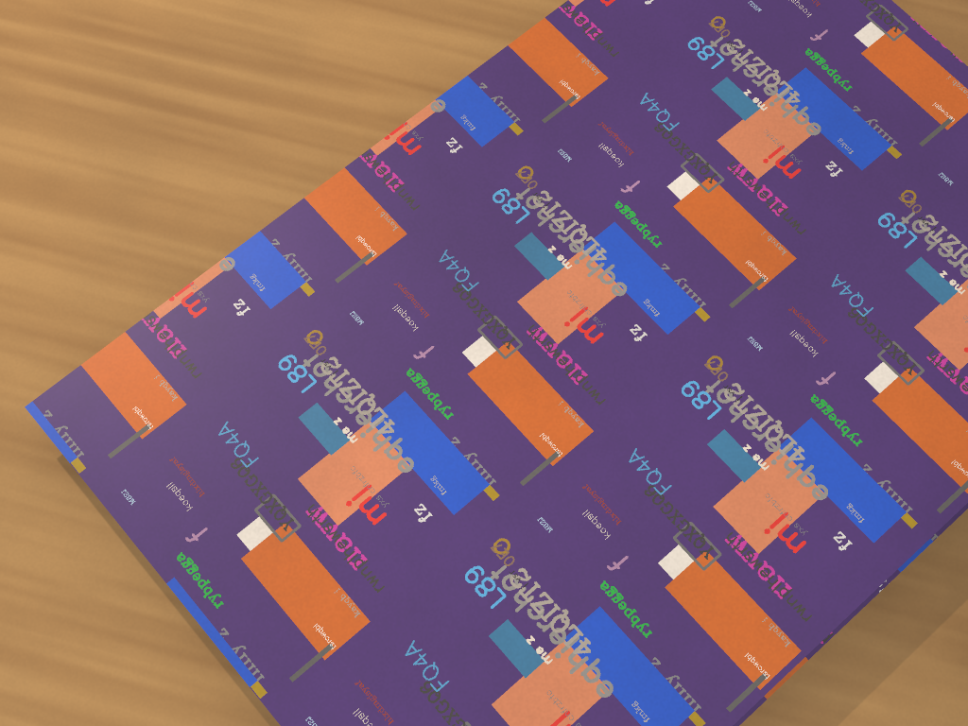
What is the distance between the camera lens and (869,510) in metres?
0.33

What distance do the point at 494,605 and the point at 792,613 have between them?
0.07 m

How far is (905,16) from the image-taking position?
379 millimetres

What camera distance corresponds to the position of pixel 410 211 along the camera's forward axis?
357 mm

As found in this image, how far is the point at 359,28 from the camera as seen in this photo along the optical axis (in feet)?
1.29

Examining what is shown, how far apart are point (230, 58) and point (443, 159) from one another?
2.84 inches

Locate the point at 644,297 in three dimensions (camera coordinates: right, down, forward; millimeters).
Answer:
(40, -16, 349)

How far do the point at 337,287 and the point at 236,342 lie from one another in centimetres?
2.8

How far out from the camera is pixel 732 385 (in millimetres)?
341

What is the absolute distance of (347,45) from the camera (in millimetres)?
390

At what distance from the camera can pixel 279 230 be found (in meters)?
0.35

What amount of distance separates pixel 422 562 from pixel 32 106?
16.8cm

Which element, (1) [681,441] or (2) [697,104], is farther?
(2) [697,104]

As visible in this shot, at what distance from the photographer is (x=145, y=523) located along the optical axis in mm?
328

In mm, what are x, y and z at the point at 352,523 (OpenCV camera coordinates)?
(-31, 37, 329)

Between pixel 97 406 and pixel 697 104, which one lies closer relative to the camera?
pixel 97 406

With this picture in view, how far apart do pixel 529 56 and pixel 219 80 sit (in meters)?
0.09

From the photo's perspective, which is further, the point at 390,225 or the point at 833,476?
the point at 390,225

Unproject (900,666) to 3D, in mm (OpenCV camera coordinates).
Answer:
(97, 71, 331)

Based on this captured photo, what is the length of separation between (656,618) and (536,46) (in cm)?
15.4

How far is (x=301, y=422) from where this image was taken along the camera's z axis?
33.7 centimetres
